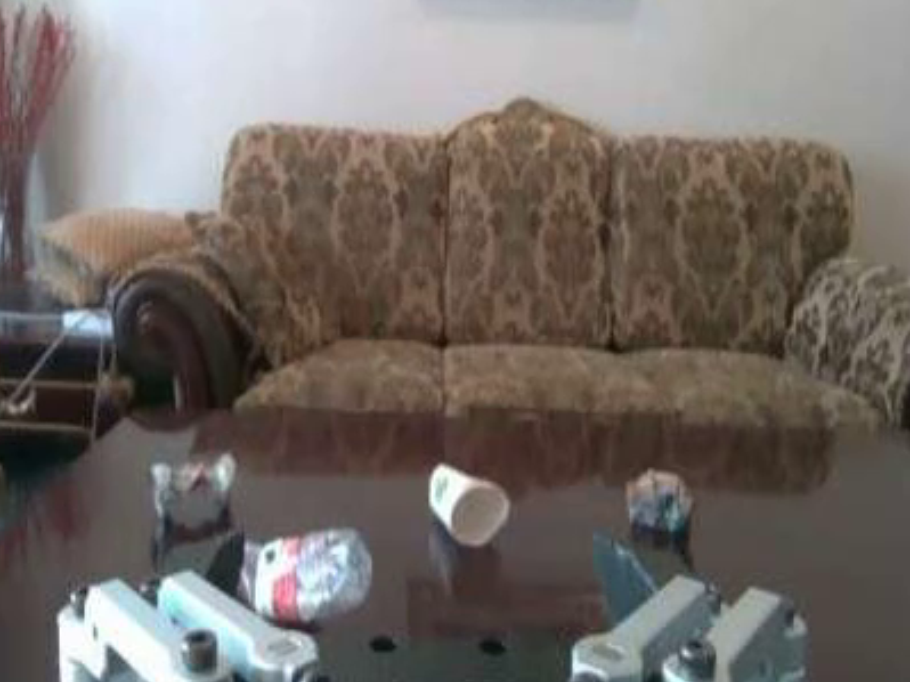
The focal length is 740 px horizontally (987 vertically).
[INFO] real length of the white paper cup located at 473,505: 10.0 centimetres
[INFO] measured depth of the white paper cup located at 473,505: 95.1 centimetres
